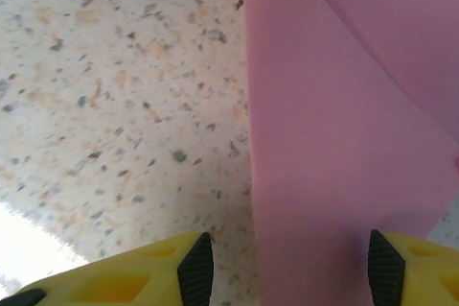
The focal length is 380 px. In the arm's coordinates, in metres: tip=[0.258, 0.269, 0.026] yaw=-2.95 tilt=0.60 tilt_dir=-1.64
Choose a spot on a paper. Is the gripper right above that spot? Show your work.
Paper: at (383, 53)
Going straight down, the gripper lands at: (281, 237)
Error right in the image: about 0.033 m
Error up in the image: about 0.055 m
Image right, in the arm's axes = (cos(yaw), sin(yaw)) = (cos(-2.95), sin(-2.95)) = (-0.982, -0.190)
Image up, in the arm's axes = (-sin(yaw), cos(yaw)) = (0.190, -0.982)
Move = error right * image right + error up * image up = 0.033 * (-0.982, -0.190) + 0.055 * (0.190, -0.982) = (-0.022, -0.060) m
Goal = tip + move = (0.258, 0.269) + (-0.022, -0.060) = (0.236, 0.209) m
Length of the move = sqrt((-0.022)^2 + (-0.060)^2) = 0.064 m
Lined up (within 0.02 m)? 0.064 >= 0.02, so no
